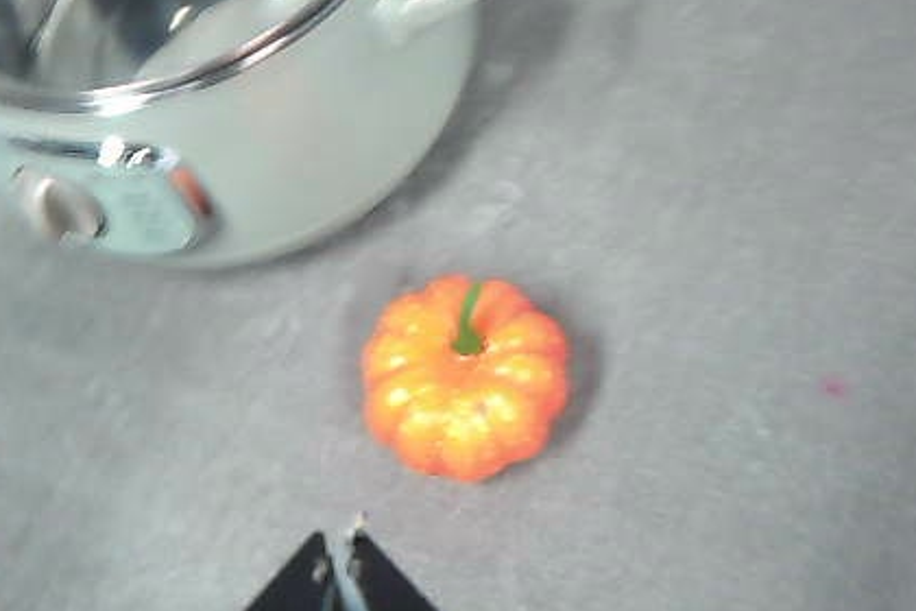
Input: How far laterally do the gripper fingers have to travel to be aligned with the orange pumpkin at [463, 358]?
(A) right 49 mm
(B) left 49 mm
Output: A
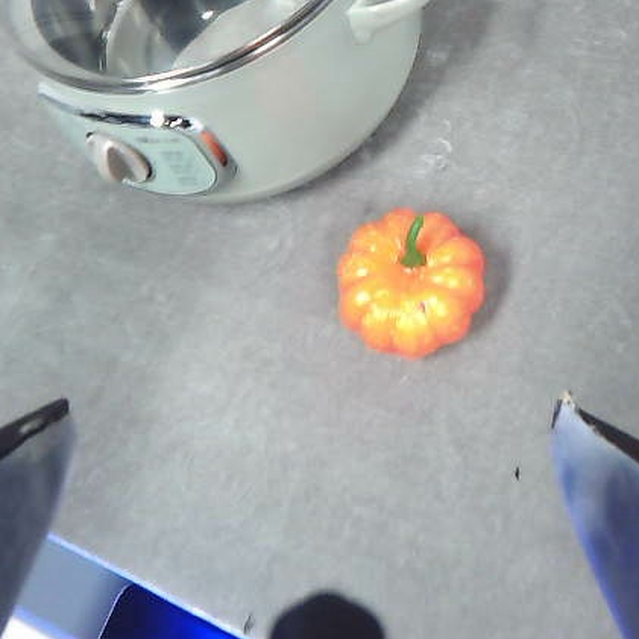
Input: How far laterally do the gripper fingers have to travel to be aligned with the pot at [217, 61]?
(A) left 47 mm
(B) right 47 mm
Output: A
